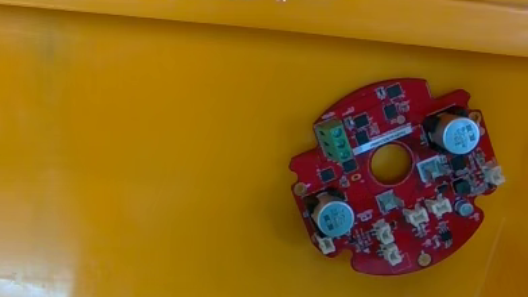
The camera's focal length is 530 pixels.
Question: gripper aperture needed for the circuit board seen at <393, 176>? Reply in plain English.
Answer: To fit around the circuit board seen at <393, 176>, the fingers should spread 8.9cm.

Question: Please tell me the depth of the circuit board seen at <393, 176> as seen from the camera. Reply in plain English.
Answer: The depth of the circuit board seen at <393, 176> is 23.9cm.

